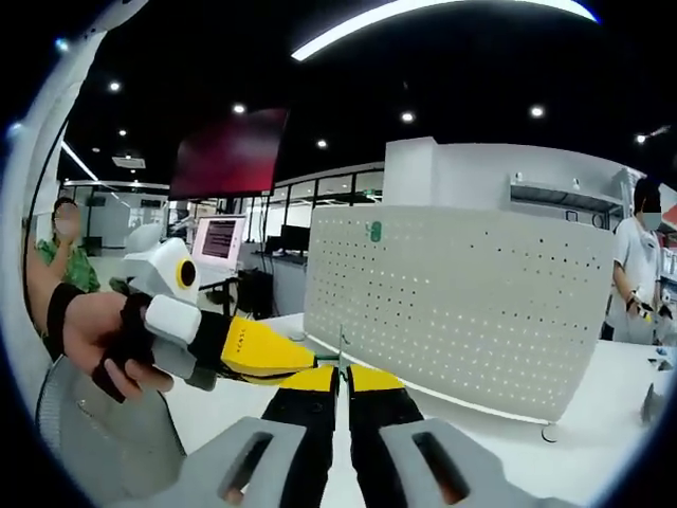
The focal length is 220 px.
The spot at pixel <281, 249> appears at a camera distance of 292.9 centimetres.
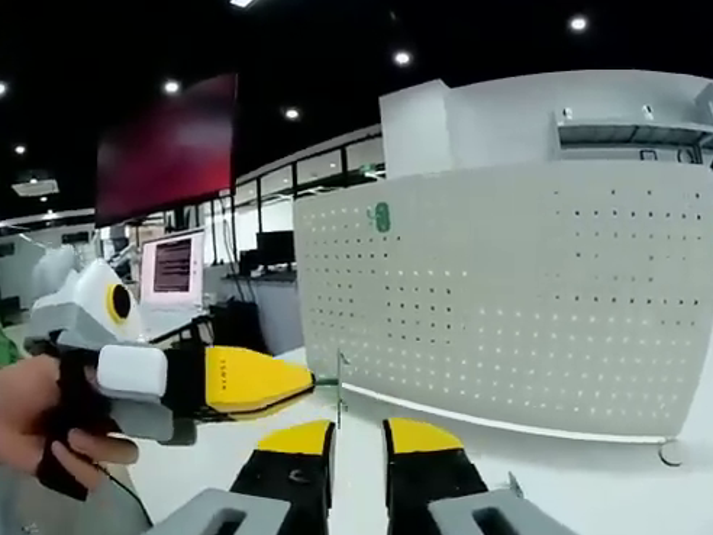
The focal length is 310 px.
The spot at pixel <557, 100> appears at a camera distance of 200.5 centimetres.
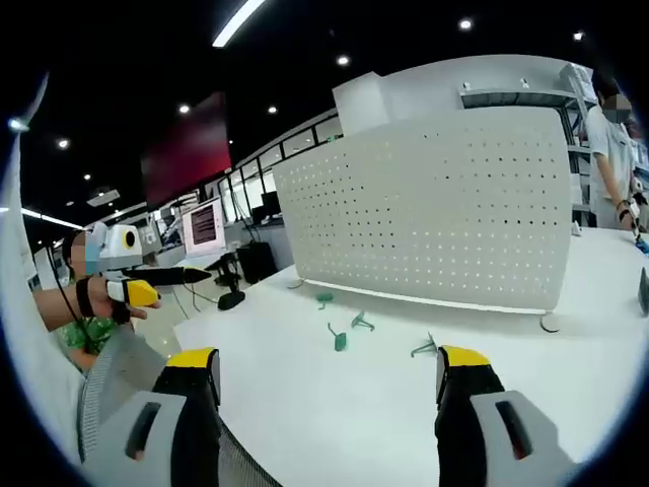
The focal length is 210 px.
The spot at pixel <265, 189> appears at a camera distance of 478.3 centimetres.
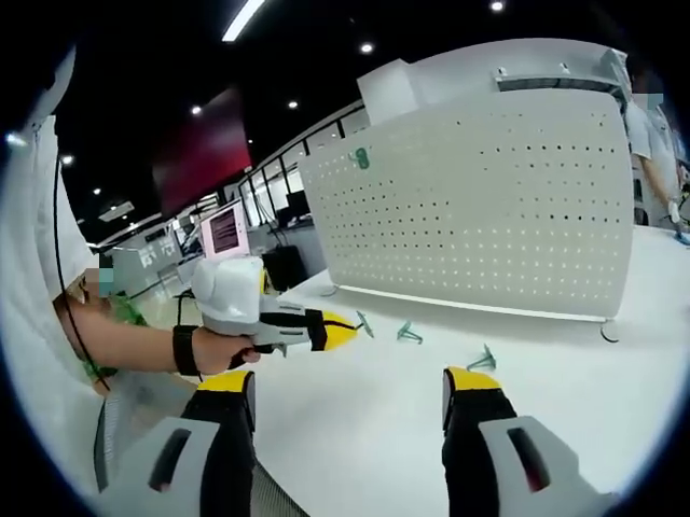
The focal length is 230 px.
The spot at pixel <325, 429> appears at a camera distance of 23.8 centimetres.
